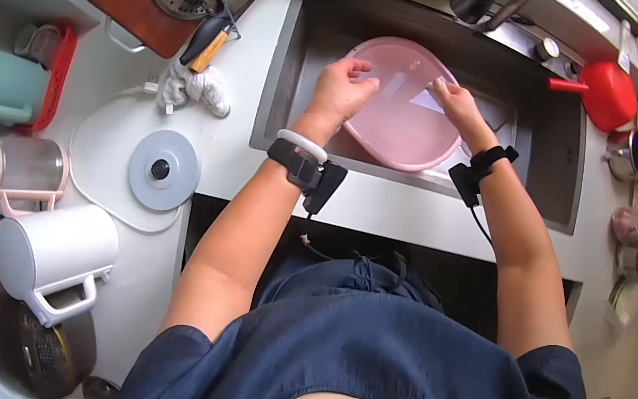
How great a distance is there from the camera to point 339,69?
0.38 m

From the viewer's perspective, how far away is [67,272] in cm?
54.4

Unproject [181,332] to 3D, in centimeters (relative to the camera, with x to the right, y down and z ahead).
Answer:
(-11.1, 10.6, 22.3)

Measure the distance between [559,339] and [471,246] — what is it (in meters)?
0.34

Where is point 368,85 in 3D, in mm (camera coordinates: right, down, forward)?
(63, -146, 387)

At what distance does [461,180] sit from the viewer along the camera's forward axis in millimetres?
448

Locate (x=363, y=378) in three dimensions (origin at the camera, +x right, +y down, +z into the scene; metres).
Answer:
(0.035, 0.132, 0.208)

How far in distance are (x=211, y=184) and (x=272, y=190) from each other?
0.820 ft

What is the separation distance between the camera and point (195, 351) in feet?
0.66

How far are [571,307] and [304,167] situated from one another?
79.1 cm

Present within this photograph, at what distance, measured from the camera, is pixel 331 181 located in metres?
0.40

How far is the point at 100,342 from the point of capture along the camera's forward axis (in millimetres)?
521

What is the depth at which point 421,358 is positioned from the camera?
0.719ft

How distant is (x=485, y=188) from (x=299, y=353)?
336 millimetres

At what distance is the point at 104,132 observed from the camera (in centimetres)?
53.4

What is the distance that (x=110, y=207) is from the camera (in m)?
0.54
